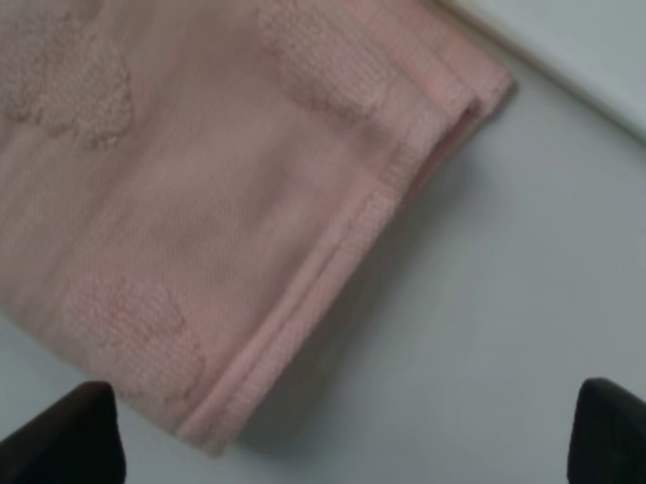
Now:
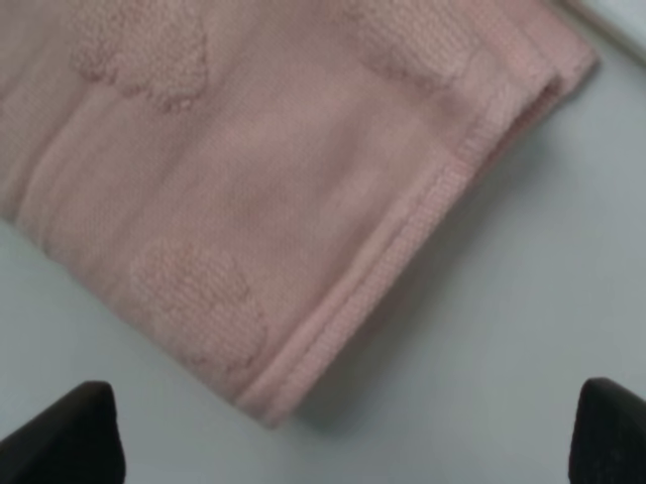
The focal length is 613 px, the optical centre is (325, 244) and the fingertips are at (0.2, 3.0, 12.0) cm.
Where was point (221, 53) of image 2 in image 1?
[146, 91]
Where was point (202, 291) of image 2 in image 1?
[136, 325]
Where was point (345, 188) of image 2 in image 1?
[276, 216]
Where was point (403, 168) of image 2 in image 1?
[332, 195]
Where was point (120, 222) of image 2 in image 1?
[51, 260]
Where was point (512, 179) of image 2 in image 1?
[442, 200]
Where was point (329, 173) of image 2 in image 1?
[260, 203]
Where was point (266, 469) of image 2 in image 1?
out of view
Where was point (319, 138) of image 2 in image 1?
[248, 169]
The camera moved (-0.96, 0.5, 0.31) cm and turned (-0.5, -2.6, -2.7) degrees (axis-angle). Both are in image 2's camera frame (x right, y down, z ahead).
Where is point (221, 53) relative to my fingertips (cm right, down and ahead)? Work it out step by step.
In image 1: (146, 91)
Lens distortion: small
Without the rotation = (146, 91) rotated by (0.5, 2.6, 2.7) degrees = (183, 80)
Disparity in x = 183 - 221 = -38 px
Pixels from centre = 183 - 325 = -142 px
Depth = (focal length * move right - pixels from centre * move ahead) / disparity = (613 * (-0.96) - (-142) * 0.31) / (-38) = (-588.48 - (-44.02)) / (-38) = -544.46 / (-38) = 14.3 cm
Right of the camera = (x - centre x) * depth / focal length = (221 - 325) * 14.3 / 613 = -2.4 cm
Down from the camera = (y - centre y) * depth / focal length = (53 - 244) * 14.3 / 613 = -4.5 cm
Offset = (right, down, depth) - fingertips = (-2.4, -4.5, 14.3) - (0.2, 3.0, 12.0) = (-2.6, -7.5, 2.3) cm
Between the fingers? no
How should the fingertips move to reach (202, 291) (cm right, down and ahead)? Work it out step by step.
In image 1: (136, 325)
Lens distortion: small
Without the rotation = (136, 325) rotated by (0.5, 2.6, 2.7) degrees = (163, 310)
Disparity in x = 163 - 202 = -39 px
Pixels from centre = 163 - 325 = -162 px
Depth = (focal length * move right - pixels from centre * move ahead) / disparity = (613 * (-0.96) - (-162) * 0.31) / (-39) = (-588.48 - (-50.22)) / (-39) = -538.26 / (-39) = 13.8 cm
Right of the camera = (x - centre x) * depth / focal length = (202 - 325) * 13.8 / 613 = -2.8 cm
Down from the camera = (y - centre y) * depth / focal length = (291 - 244) * 13.8 / 613 = 1.1 cm
Offset = (right, down, depth) - fingertips = (-2.8, 1.1, 13.8) - (0.2, 3.0, 12.0) = (-3.0, -1.9, 1.8) cm
Between the fingers? no
